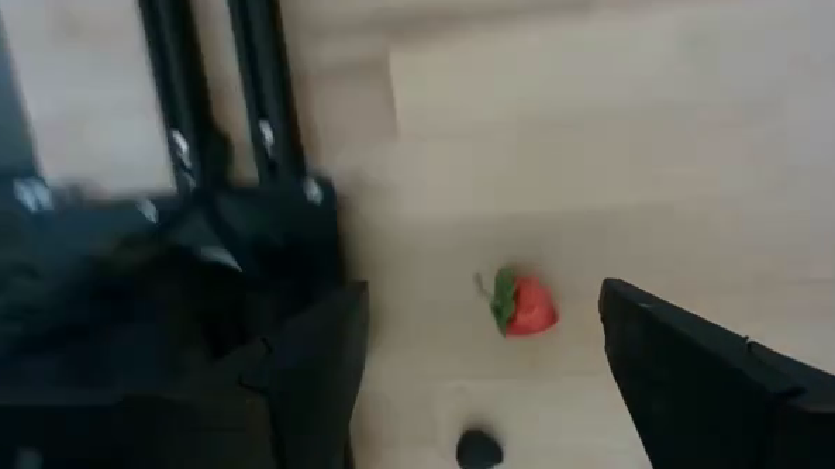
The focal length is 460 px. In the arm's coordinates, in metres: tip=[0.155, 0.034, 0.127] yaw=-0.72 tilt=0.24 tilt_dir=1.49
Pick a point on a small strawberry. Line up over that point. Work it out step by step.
Small strawberry: pixel (524, 304)
Going straight down, the gripper lands at: (488, 213)
Offset right in the image ≈ 0.019 m
Offset up in the image ≈ -0.043 m
Image right, in the arm's axes = (cos(yaw), sin(yaw)) = (cos(-0.72), sin(-0.72)) = (0.752, -0.659)
Image up, in the arm's axes = (-sin(yaw), cos(yaw)) = (0.659, 0.752)
Move = offset right × image right + offset up × image up = 0.019 × (0.752, -0.659) + (-0.043) × (0.659, 0.752) = (-0.014, -0.045) m
New position = tip + move = (0.155, 0.034) + (-0.014, -0.045) = (0.141, -0.011) m
Distance to move = √((-0.014)² + (-0.045)²) = 0.047 m
Already lined up (within 0.02 m)? 0.047 ≥ 0.02, so no
